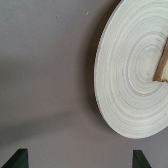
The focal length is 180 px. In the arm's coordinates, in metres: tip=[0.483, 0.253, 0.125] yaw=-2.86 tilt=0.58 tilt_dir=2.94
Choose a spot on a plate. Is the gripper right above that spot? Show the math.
Plate: pixel (127, 88)
Where the gripper would land: (42, 102)
Offset right in the image ≈ 0.161 m
Offset up in the image ≈ -0.007 m (measured parallel to the ground, though from here the point appears above the landing spot)
Image right, in the arm's axes = (cos(yaw), sin(yaw)) = (cos(-2.86), sin(-2.86)) = (-0.961, -0.278)
Image up, in the arm's axes = (-sin(yaw), cos(yaw)) = (0.278, -0.961)
Move = offset right × image right + offset up × image up = 0.161 × (-0.961, -0.278) + (-0.007) × (0.278, -0.961) = (-0.157, -0.038) m
Goal = tip + move = (0.483, 0.253) + (-0.157, -0.038) = (0.326, 0.215) m
Length of the move = √((-0.157)² + (-0.038)²) = 0.162 m
Lined up (within 0.02 m)? 0.162 ≥ 0.02, so no
